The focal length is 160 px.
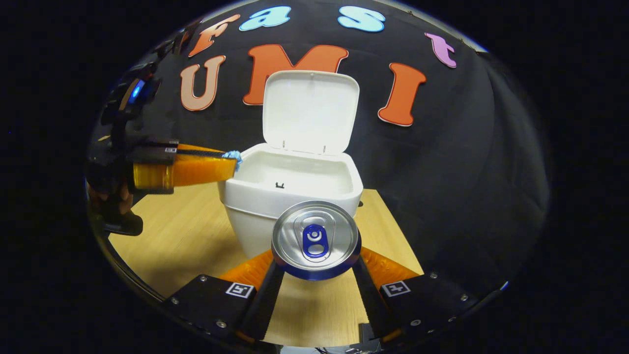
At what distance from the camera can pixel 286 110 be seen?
0.945 ft

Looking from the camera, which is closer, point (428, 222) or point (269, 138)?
point (269, 138)

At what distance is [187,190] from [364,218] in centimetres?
79.6

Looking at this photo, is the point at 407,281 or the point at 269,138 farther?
the point at 269,138

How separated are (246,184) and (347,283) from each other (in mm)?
356

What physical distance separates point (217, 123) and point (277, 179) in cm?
45.2

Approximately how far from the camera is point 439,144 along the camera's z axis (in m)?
0.503

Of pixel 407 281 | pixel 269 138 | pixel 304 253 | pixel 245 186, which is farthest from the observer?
pixel 269 138

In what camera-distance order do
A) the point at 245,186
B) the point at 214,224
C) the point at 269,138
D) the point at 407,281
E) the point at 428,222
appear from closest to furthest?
the point at 407,281 < the point at 245,186 < the point at 269,138 < the point at 214,224 < the point at 428,222

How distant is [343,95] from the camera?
0.261 metres

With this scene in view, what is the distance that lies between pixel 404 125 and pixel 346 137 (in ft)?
1.213

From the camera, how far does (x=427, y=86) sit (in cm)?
37.5

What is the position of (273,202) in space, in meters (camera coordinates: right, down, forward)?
(-0.048, 0.028, 0.175)

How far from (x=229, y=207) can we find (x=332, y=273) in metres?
0.165

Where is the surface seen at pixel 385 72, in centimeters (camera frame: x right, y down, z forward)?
(24.3, -42.8, 37.9)

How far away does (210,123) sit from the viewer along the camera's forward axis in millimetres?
529

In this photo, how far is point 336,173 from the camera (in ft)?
1.138

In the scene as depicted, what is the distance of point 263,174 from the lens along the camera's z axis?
1.140ft

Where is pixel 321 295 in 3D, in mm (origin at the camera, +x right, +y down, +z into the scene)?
(13, 307, 277)

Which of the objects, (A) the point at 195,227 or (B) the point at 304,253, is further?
(A) the point at 195,227

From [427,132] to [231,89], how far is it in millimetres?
799

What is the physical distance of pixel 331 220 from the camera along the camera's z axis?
0.118m

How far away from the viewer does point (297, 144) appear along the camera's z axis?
32.6cm
